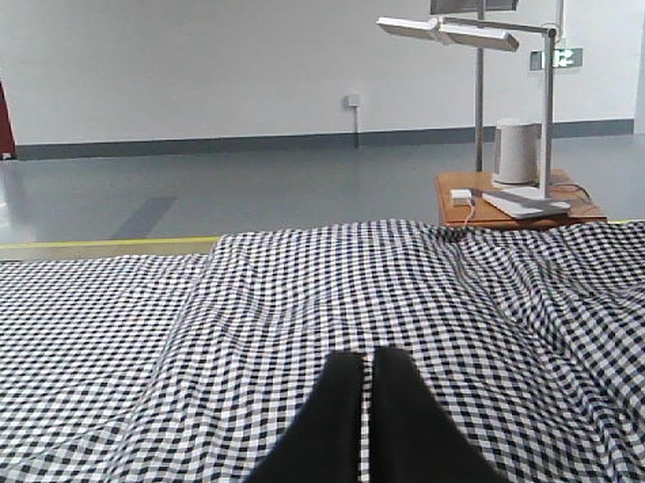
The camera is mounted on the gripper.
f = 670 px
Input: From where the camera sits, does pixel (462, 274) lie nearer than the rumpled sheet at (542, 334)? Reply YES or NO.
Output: NO
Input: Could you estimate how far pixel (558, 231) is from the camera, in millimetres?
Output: 1428 mm
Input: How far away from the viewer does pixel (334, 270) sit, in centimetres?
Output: 121.3 cm
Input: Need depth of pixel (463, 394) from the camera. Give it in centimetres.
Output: 79.5 cm
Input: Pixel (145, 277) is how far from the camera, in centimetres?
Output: 146.3 cm
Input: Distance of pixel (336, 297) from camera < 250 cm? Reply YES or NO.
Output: YES
